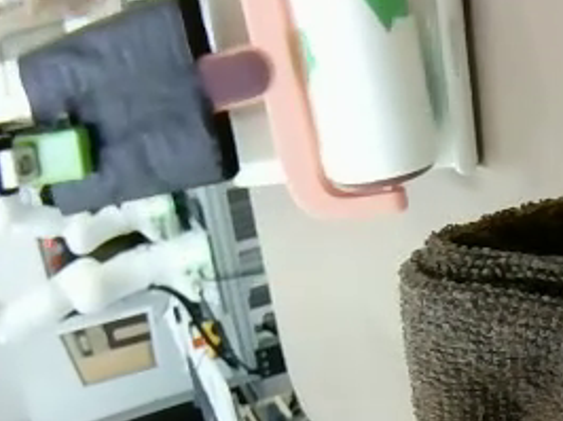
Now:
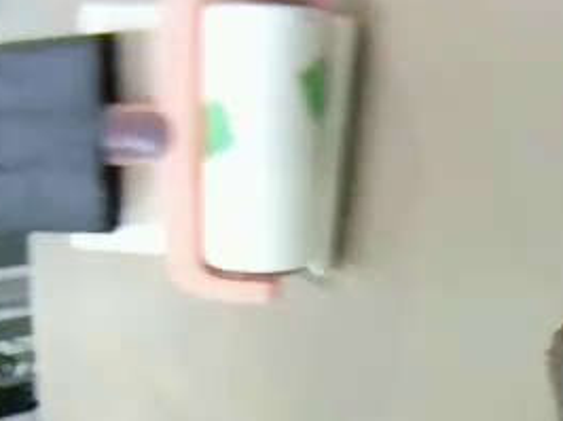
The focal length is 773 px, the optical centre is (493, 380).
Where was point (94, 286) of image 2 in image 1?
[303, 231]
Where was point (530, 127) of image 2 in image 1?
out of view
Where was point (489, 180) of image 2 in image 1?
out of view
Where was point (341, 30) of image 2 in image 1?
out of view
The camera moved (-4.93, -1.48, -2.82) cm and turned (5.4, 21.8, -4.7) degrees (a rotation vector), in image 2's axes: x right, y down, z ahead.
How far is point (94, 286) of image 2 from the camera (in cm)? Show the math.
Same point in image 1: (303, 231)
Lens distortion: too large to triangulate
Depth by eye: about 53.4 cm
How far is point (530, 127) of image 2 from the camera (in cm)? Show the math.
Same point in image 1: out of view, so can't triangulate
Depth by eye: about 24.7 cm
